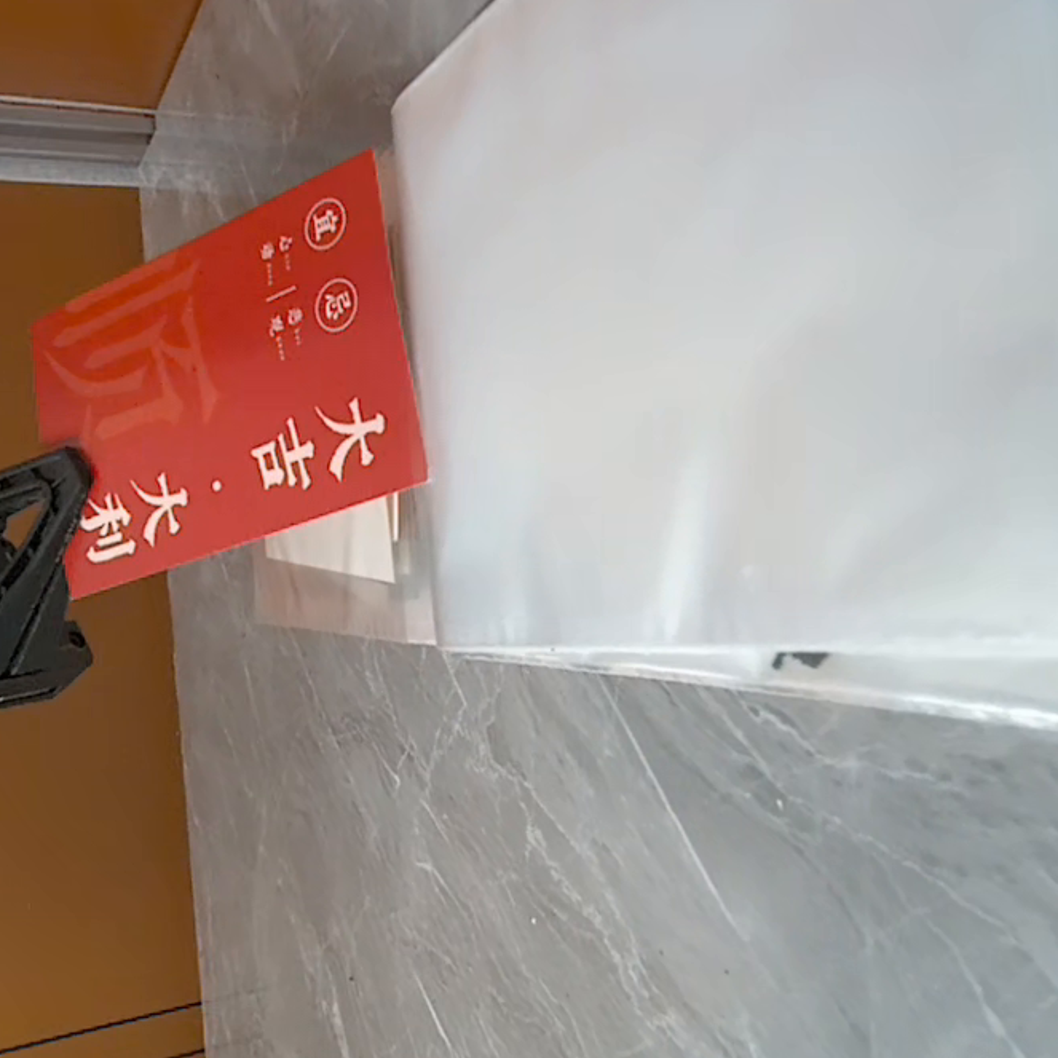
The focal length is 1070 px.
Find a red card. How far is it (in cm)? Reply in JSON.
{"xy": [219, 374], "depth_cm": 33.6}
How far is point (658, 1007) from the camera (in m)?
0.254
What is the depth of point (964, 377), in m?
0.151
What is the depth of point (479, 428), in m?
0.274
